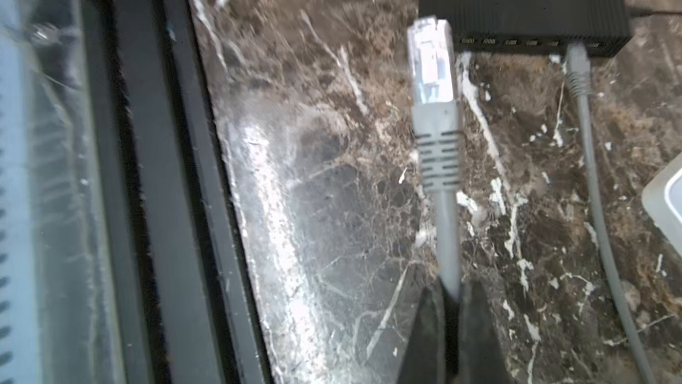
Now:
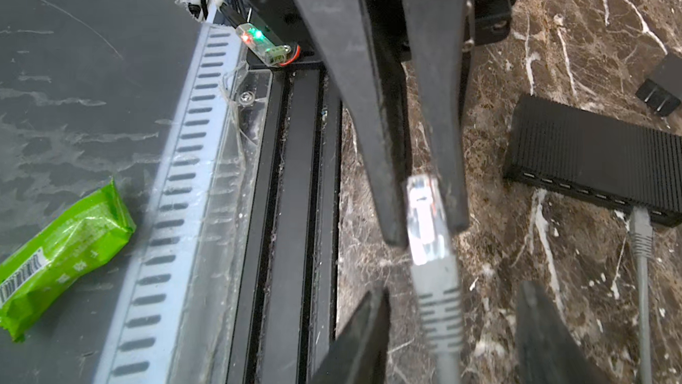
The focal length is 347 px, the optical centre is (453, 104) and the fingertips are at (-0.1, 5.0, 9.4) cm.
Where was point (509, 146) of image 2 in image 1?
[417, 11]
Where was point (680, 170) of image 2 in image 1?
out of view
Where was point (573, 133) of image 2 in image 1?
out of view
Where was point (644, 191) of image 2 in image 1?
[578, 22]
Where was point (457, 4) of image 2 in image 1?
out of view
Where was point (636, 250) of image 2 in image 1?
[574, 90]
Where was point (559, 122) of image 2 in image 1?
out of view
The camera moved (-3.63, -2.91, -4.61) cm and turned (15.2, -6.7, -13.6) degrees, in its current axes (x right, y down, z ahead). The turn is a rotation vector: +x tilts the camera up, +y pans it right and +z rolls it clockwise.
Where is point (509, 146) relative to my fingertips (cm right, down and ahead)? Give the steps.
Match in image 1: (417, 11)
Lens distortion: small, but non-square pixels can throw off triangulation
Estimated depth ≈ 28.4 cm
Right of the camera ≈ 4.6 cm
Down from the camera ≈ 3.2 cm
Offset = (right, down, depth) - fingertips = (4.6, 3.2, 28.4) - (-0.1, 5.0, 9.4) = (4.7, -1.8, 19.0) cm
Would closing now pinch that exact spot? no
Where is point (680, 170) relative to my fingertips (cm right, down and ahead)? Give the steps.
Match in image 1: out of view, so can't triangulate
Estimated depth ≈ 27.3 cm
Right of the camera ≈ 17.9 cm
Down from the camera ≈ 4.9 cm
Offset = (right, down, depth) - fingertips = (17.9, 4.9, 27.3) - (-0.1, 5.0, 9.4) = (18.0, -0.1, 17.9) cm
Would closing now pinch that exact spot? no
